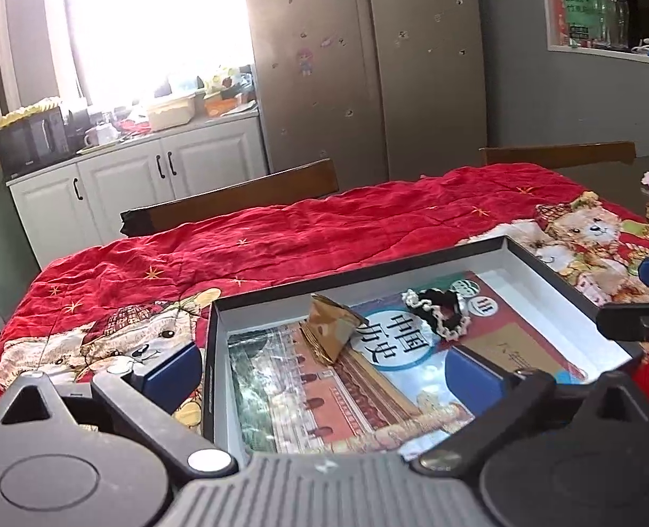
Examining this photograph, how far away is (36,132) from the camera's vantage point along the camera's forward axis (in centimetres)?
147.6

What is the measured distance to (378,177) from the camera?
1.52 m

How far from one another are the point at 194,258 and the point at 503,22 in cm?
148.8

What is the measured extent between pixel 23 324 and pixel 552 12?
1617 mm

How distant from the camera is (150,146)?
1.63 m

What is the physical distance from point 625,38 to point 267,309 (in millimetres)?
1356

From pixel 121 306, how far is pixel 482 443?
0.48 metres

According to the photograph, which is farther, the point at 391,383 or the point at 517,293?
the point at 517,293

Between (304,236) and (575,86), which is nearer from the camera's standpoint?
(304,236)

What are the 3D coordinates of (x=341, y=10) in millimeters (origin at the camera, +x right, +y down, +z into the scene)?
(59, -897, 1207)

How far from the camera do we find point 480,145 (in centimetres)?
153.1

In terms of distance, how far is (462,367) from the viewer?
0.386 feet

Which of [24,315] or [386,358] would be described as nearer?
[386,358]

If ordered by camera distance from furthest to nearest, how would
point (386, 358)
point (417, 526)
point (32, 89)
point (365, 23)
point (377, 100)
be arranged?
1. point (32, 89)
2. point (377, 100)
3. point (365, 23)
4. point (386, 358)
5. point (417, 526)

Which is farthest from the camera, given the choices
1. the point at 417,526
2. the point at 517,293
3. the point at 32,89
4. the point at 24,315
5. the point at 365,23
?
the point at 32,89

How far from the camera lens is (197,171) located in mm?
1724

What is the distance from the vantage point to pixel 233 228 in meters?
0.59

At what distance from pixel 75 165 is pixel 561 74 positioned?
2.07m

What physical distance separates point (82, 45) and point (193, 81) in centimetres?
77.1

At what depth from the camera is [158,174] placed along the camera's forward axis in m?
1.69

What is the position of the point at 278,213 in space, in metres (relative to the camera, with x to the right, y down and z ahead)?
(-0.070, -0.076, 0.601)

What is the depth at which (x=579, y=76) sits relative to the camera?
993 mm

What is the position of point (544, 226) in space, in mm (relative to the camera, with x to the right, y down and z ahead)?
(300, -48, 481)
